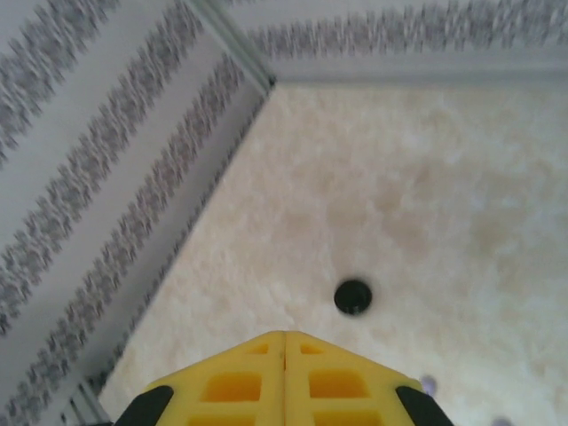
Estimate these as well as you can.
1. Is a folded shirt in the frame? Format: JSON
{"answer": false}
